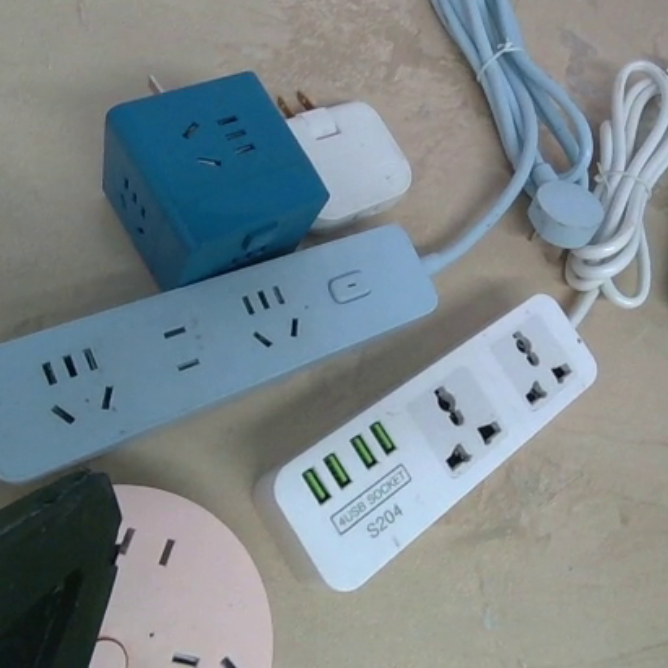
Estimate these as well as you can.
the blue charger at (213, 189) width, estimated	3.1 in.
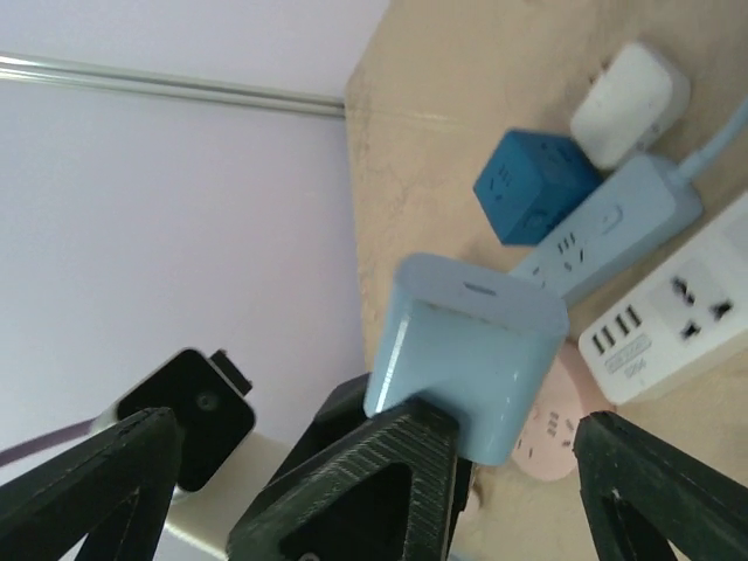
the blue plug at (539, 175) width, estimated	3.1 in.
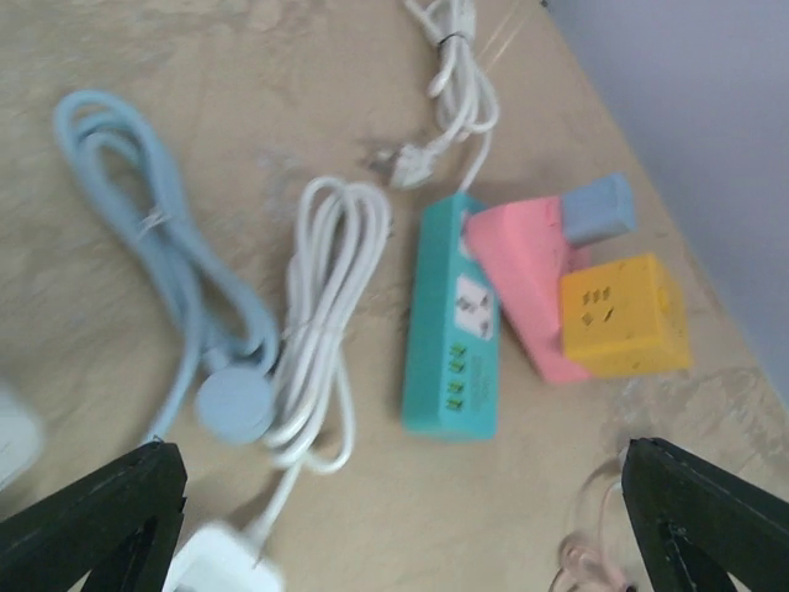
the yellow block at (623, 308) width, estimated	3.0 in.
